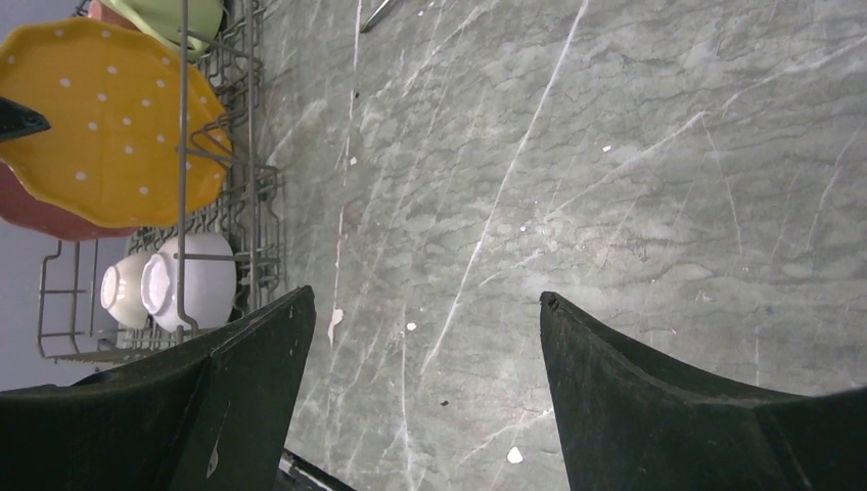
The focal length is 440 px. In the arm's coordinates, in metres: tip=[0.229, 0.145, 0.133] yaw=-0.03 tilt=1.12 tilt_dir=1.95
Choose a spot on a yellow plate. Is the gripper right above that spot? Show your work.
Yellow plate: pixel (91, 72)
Where the gripper would land: (571, 295)
Error right in the image ≈ -0.387 m
Error up in the image ≈ 0.197 m
Image right, in the arm's axes = (cos(yaw), sin(yaw)) = (cos(-0.03), sin(-0.03)) = (1.000, -0.030)
Image up, in the arm's axes = (-sin(yaw), cos(yaw)) = (0.030, 1.000)
Move = error right × image right + error up × image up = -0.387 × (1.000, -0.030) + 0.197 × (0.030, 1.000) = (-0.381, 0.209) m
New position = tip + move = (0.229, 0.145) + (-0.381, 0.209) = (-0.152, 0.354) m
Distance to move = √((-0.381)² + 0.209²) = 0.435 m
Lined up (within 0.02 m)? 0.435 ≥ 0.02, so no
